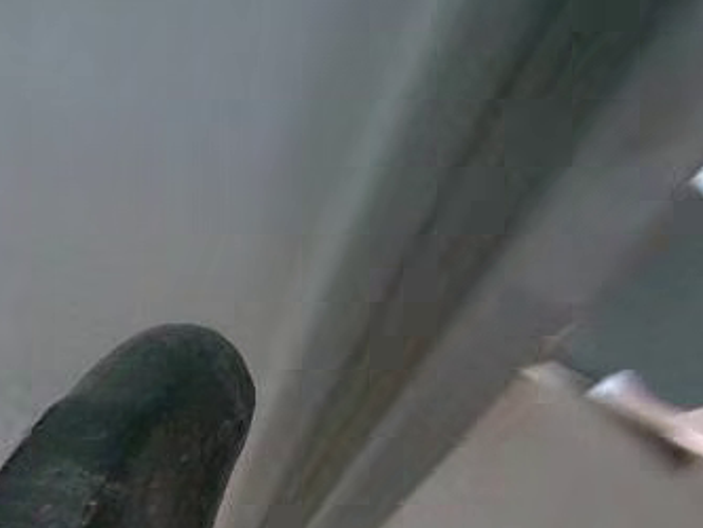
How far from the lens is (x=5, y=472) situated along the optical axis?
71 millimetres

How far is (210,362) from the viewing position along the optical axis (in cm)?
9.4

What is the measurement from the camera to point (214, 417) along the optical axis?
0.093 m

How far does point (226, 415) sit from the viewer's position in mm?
97

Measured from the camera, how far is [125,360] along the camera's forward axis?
0.292 feet

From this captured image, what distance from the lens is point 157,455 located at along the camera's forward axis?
75 mm
